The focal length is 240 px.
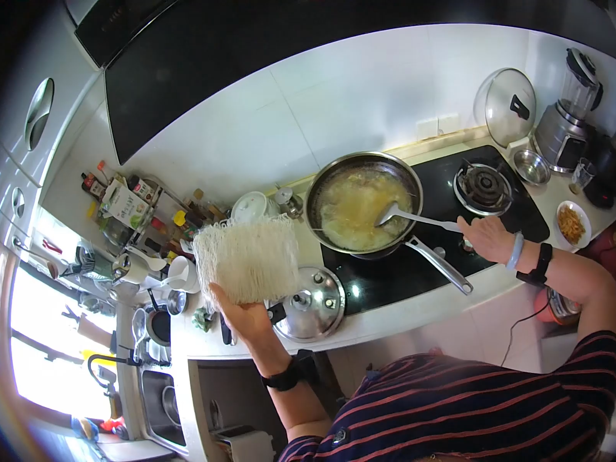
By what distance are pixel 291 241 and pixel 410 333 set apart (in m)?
0.979

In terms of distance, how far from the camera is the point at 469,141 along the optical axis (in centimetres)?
69.0

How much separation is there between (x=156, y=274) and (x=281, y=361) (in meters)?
0.767

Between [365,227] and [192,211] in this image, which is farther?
[192,211]

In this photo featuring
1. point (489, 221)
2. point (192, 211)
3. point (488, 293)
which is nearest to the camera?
point (489, 221)

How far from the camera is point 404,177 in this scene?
2.026 feet

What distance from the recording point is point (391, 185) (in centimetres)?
65.4

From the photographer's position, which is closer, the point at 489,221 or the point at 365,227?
the point at 489,221

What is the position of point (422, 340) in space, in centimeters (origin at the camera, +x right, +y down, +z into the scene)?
(58.7, 58.5, 104.2)

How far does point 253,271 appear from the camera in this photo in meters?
0.400

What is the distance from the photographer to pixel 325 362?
123.5 cm

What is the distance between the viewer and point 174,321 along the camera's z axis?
2.723 feet

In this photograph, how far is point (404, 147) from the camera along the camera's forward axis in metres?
0.751

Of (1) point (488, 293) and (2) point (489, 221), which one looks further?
(1) point (488, 293)

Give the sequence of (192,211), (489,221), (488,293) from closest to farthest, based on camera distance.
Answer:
1. (489,221)
2. (488,293)
3. (192,211)

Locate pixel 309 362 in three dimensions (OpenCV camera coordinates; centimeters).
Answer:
(-0.2, 22.3, 35.9)

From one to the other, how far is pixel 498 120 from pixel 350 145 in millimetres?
586

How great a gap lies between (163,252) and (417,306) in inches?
36.12

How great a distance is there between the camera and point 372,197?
2.154ft

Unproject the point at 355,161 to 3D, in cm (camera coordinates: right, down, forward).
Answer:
(14.4, -21.5, 69.8)

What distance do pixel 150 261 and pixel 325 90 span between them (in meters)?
0.830

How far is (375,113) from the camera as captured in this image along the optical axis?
650 millimetres

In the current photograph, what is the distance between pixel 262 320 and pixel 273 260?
108 mm
